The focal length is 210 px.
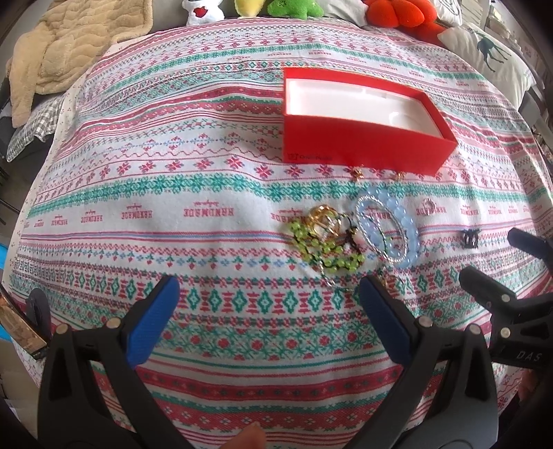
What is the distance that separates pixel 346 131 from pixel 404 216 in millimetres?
93

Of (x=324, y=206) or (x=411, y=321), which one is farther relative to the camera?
(x=324, y=206)

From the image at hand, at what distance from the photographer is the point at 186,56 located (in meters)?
0.293

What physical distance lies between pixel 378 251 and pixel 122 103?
407 mm

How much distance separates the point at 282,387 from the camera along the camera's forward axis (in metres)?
0.105

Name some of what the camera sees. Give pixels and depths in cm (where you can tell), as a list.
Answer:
- black hair clip (469, 238)
- beige blanket (69, 41)
- cloth (172, 214): 16.1 cm
- blue bead bracelet (397, 221)
- green bead bracelet (321, 249)
- open red box (363, 145): 16.5 cm

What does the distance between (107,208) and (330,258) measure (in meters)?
0.211

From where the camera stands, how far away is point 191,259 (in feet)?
0.502

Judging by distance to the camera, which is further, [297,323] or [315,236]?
[315,236]

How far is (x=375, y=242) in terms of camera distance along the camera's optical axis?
0.514 ft

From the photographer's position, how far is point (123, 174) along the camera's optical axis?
0.169 meters

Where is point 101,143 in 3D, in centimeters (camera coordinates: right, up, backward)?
(-20.8, 9.3, -19.5)

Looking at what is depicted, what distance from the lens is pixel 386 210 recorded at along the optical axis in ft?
0.555

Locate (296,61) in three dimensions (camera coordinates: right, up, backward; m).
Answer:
(0.043, 0.234, -0.255)

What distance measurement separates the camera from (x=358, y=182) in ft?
0.595

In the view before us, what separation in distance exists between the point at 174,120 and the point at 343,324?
0.853 ft

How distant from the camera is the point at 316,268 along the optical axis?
0.494ft

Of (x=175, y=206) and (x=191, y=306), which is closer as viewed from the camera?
(x=191, y=306)
